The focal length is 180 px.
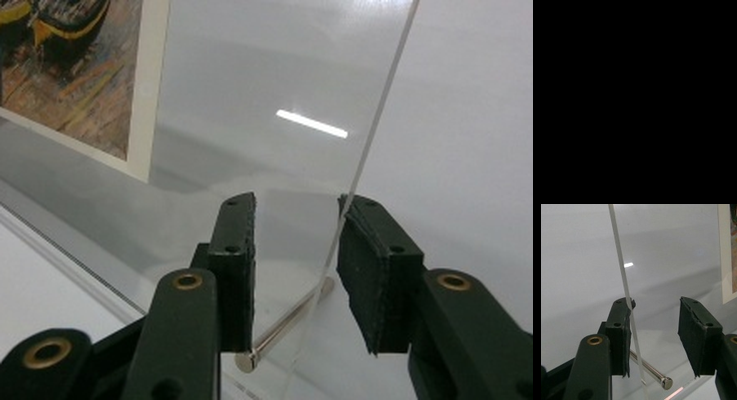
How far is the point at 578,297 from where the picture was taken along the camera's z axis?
0.636 feet

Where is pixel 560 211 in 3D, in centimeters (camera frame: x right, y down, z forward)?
(-14.0, -16.3, 31.5)

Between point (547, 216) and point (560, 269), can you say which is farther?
point (547, 216)

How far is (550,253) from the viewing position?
0.234 meters

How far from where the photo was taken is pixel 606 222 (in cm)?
31.9

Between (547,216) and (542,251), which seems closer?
(542,251)

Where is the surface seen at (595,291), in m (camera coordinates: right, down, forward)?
(-0.050, -0.012, 0.204)

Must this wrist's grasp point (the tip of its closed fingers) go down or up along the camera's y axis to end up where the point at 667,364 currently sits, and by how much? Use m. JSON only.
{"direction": "down", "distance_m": 0.051}

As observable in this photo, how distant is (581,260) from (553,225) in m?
0.099

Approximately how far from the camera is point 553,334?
16.0 centimetres

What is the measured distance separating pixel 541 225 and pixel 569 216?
5.7 centimetres

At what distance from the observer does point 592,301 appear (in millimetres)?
193

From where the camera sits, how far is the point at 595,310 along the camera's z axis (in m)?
0.187

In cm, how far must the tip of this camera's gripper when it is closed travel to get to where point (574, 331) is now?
9.0

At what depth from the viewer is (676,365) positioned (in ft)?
0.551

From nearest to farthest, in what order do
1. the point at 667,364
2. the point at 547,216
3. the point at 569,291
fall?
the point at 667,364
the point at 569,291
the point at 547,216

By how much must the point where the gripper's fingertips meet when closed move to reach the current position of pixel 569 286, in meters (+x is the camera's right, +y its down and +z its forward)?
(-0.088, -0.025, 0.088)

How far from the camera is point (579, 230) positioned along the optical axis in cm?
28.5

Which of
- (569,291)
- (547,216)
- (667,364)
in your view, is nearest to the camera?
(667,364)

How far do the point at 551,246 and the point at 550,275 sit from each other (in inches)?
2.36

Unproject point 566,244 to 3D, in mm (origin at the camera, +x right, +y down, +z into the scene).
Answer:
(-104, -83, 254)

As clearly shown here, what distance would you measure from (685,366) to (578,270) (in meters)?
0.167

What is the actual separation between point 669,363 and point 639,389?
0.043m

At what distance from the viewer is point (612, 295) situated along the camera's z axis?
0.206m

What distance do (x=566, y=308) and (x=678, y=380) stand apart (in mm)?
130

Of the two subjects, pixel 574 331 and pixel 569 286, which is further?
pixel 569 286
